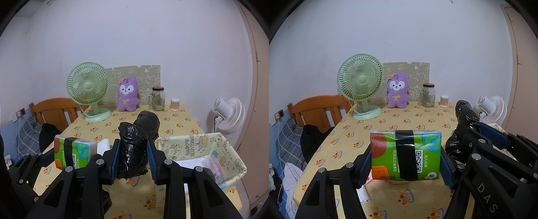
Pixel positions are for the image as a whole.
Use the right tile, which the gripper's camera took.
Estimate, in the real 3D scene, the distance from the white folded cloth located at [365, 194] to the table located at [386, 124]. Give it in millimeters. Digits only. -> 323
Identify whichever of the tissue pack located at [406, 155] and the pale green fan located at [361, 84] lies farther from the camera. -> pale green fan
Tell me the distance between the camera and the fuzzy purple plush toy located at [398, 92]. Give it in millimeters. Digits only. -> 599
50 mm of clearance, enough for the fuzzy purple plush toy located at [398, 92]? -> no
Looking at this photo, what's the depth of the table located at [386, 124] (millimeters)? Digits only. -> 463
